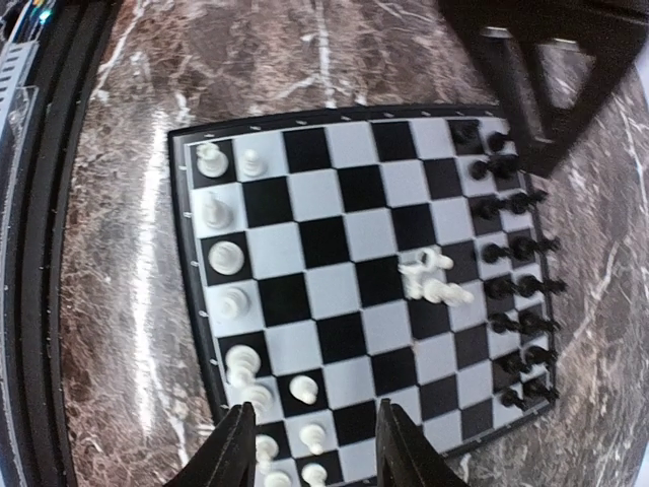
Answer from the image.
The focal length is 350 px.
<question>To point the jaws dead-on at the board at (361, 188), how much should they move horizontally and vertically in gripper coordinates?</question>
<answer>3.1 cm to the right, then 2.2 cm up.</answer>
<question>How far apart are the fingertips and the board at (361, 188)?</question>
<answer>16.6 cm.</answer>
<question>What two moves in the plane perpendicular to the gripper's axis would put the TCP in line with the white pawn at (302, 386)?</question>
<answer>0.8 cm to the left, then 8.2 cm down.</answer>
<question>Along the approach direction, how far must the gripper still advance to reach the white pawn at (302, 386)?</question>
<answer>8.5 cm.</answer>
